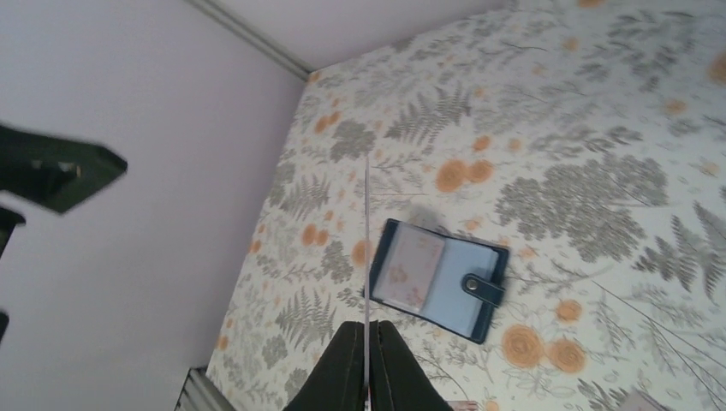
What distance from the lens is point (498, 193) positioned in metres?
0.423

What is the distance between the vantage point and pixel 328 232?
2.039ft

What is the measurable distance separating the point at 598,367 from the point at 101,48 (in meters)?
0.846

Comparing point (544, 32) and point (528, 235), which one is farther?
point (544, 32)

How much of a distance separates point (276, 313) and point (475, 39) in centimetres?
54.5

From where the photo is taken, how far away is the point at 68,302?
64.5 cm

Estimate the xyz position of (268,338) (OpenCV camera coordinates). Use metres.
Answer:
(-0.168, 0.227, 0.640)

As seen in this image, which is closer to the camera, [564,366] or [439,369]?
[564,366]

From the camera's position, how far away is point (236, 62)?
799mm

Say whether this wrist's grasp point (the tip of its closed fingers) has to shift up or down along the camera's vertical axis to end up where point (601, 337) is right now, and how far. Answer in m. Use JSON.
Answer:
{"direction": "down", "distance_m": 0.076}

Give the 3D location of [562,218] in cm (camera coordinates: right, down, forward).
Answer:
(19.8, 1.0, 36.5)

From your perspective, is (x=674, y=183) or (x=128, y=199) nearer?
(x=674, y=183)

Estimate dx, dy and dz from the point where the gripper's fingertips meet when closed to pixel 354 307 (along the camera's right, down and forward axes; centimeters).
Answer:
(-1.7, 10.7, 42.8)

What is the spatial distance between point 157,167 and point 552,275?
2.315ft

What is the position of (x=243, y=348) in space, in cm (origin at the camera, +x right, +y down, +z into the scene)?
(-22.6, 26.2, 68.4)

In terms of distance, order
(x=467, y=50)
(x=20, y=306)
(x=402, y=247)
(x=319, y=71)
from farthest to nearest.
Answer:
(x=319, y=71)
(x=20, y=306)
(x=467, y=50)
(x=402, y=247)

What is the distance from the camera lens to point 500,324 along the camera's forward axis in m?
0.373

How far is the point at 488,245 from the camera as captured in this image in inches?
16.18

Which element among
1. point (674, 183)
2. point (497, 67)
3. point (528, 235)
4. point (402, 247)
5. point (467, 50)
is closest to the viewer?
point (674, 183)

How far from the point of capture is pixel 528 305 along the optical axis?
360 millimetres

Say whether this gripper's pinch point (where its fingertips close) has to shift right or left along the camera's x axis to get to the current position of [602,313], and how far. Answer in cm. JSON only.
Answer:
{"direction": "right", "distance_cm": 20.4}

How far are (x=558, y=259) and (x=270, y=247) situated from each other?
1.757 feet

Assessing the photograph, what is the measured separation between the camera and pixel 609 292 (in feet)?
1.039

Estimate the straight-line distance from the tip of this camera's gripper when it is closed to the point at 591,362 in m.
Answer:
0.302

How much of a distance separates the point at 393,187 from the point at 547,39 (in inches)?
10.67

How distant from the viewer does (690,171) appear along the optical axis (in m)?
0.305

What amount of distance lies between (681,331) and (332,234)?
0.449 m
